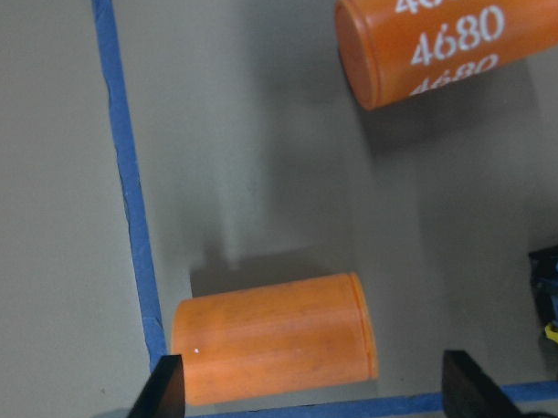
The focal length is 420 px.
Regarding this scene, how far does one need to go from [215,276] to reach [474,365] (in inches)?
4.81

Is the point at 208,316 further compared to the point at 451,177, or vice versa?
the point at 451,177

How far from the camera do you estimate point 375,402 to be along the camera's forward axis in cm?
21.2

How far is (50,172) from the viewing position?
207 millimetres

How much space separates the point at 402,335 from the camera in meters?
0.209

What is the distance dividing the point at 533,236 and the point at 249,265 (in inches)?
5.39

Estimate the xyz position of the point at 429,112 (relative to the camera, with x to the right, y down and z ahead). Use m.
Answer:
(0.071, -0.045, 0.199)

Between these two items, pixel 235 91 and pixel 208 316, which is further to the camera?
pixel 235 91

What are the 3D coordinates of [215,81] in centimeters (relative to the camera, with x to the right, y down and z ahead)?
(-3.0, -6.1, 20.1)

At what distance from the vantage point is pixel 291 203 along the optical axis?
0.205m

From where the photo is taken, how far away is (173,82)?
7.94 inches

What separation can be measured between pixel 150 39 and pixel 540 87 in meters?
0.184

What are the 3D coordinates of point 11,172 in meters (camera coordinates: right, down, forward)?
(-0.132, -0.018, 0.208)

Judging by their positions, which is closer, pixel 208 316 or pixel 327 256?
pixel 208 316

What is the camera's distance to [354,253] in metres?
0.206

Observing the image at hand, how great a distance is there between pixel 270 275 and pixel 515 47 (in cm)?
14.1

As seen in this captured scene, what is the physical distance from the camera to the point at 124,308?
21.2cm

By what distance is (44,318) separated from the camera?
0.700 ft

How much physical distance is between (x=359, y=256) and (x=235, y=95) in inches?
3.86

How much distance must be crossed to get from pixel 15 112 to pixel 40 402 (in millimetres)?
148

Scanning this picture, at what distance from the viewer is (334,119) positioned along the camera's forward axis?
0.660ft
